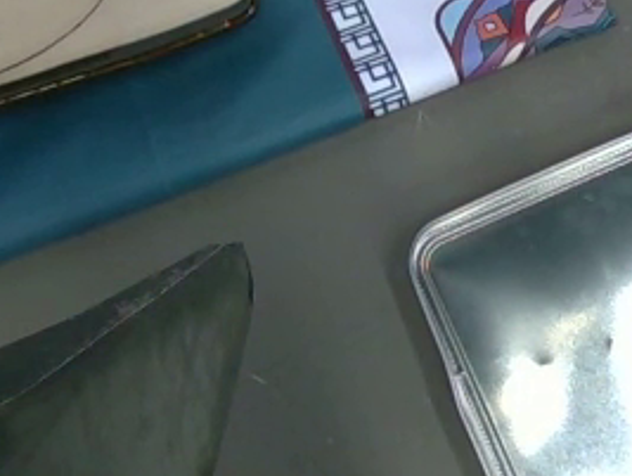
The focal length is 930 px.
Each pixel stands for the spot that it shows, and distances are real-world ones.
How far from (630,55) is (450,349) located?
4.44 inches

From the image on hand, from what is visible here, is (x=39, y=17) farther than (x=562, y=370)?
Yes

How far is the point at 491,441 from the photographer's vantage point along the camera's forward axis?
0.277m

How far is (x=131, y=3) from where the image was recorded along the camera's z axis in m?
0.296

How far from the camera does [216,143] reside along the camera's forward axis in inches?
11.64

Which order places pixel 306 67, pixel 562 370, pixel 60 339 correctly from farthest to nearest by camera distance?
1. pixel 306 67
2. pixel 562 370
3. pixel 60 339

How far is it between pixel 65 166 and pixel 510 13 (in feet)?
0.479

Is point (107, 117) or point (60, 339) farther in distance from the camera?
point (107, 117)

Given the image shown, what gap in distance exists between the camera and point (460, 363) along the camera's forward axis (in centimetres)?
28.1

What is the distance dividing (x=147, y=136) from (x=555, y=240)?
13.0 centimetres

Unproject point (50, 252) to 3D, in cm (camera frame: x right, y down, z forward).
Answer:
(-7.9, 0.3, 30.3)

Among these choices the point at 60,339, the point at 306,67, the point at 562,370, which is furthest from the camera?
the point at 306,67

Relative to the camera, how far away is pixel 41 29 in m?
0.300

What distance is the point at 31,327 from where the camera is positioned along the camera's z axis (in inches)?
11.82

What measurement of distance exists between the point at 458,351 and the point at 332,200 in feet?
0.200

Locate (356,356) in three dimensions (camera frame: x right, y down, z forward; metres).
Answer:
(0.013, 0.035, 0.287)

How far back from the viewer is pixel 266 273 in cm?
29.4

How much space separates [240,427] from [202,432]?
0.500ft

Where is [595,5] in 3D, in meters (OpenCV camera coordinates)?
(0.090, -0.075, 0.285)

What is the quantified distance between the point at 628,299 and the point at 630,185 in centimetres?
3.6

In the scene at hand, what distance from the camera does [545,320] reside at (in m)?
0.280

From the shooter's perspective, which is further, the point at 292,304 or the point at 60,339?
the point at 292,304

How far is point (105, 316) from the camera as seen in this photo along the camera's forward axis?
0.392 ft
